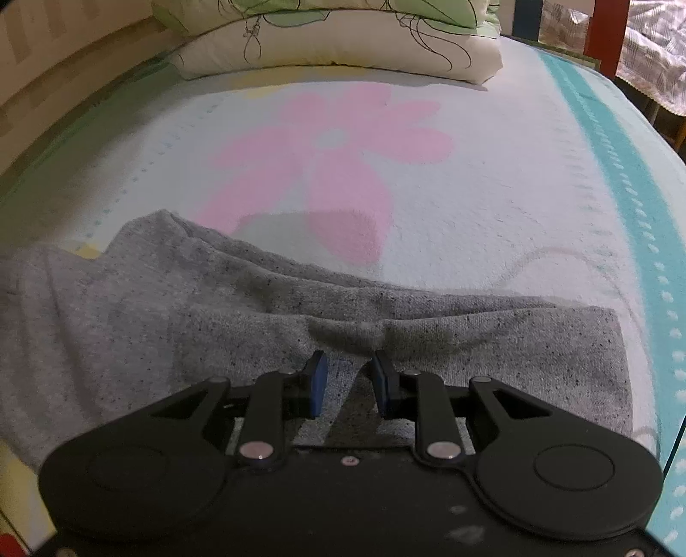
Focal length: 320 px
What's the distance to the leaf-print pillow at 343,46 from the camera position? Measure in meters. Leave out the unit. 0.390
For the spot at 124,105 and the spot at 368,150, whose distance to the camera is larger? spot at 124,105
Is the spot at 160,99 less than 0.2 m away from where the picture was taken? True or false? false
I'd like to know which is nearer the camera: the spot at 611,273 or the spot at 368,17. spot at 611,273
